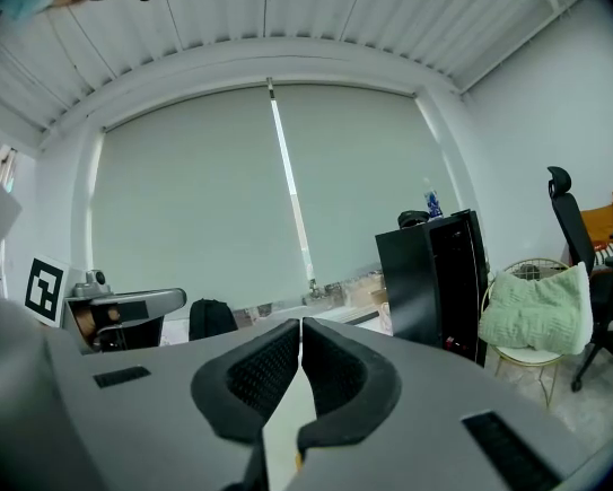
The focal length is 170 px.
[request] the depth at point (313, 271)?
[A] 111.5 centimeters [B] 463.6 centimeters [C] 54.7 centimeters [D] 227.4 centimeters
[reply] [A]
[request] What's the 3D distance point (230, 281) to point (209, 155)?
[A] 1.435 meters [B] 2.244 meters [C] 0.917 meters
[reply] [C]
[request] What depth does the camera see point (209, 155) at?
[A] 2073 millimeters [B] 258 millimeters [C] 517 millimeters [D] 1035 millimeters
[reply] [D]
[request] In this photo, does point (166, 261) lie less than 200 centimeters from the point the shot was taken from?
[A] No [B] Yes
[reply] [B]
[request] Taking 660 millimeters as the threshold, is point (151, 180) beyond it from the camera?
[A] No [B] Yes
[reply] [B]
